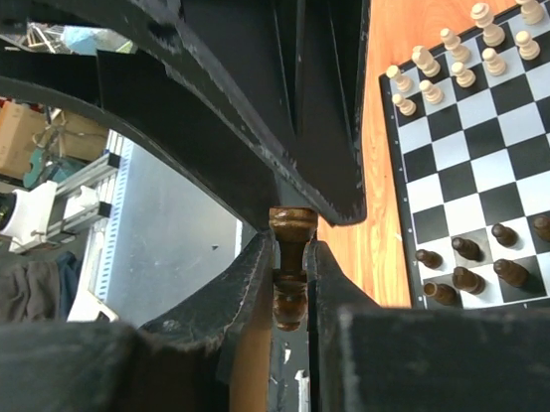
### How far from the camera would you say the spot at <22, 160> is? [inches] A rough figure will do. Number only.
123

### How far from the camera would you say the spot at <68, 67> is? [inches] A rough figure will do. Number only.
6

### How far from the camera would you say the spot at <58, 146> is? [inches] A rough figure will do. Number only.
105

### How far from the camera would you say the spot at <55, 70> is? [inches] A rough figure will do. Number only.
6

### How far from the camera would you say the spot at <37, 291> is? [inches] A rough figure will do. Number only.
41

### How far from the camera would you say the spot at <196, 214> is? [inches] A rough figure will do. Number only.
26

